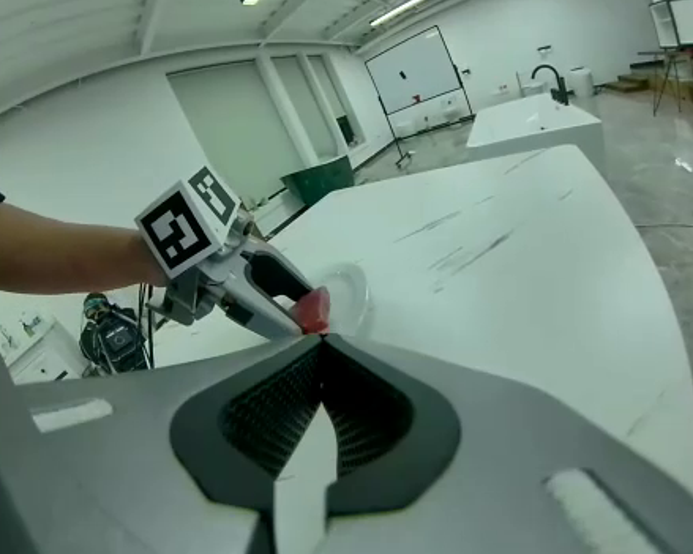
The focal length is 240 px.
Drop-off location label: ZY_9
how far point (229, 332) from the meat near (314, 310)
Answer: 0.19 m
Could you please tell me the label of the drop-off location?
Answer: The drop-off location label is ZY_9.
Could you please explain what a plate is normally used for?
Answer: A plate is normally used for holding or serving food.
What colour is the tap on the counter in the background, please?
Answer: It is black.
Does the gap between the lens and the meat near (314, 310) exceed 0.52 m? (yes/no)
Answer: No
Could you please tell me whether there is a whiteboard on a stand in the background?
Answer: Yes, there is.
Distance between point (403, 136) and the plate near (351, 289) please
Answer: 5.88 m
